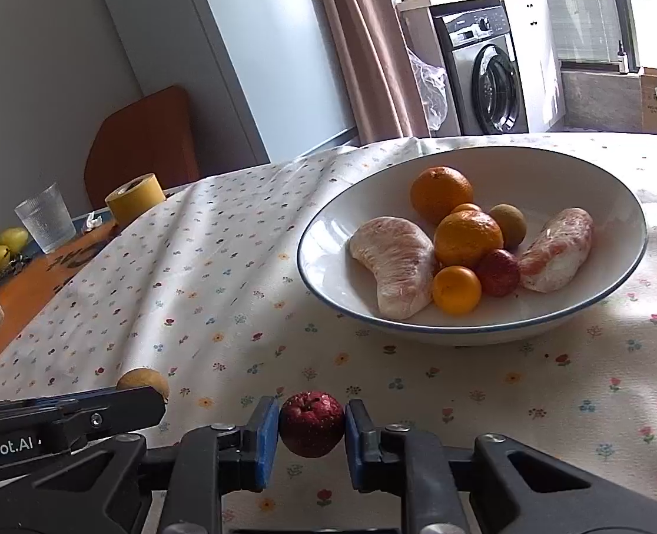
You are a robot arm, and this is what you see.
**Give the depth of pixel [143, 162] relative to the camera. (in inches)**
Roughly 44.3in from the viewpoint.

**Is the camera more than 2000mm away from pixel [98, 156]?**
No

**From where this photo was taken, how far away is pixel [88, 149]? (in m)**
Its depth is about 1.209m.

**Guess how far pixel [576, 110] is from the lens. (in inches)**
It's about 89.1in away.

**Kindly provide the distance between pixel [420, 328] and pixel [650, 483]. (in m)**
0.115m

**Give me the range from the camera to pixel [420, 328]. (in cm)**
It's roughly 17.3cm from the lens.

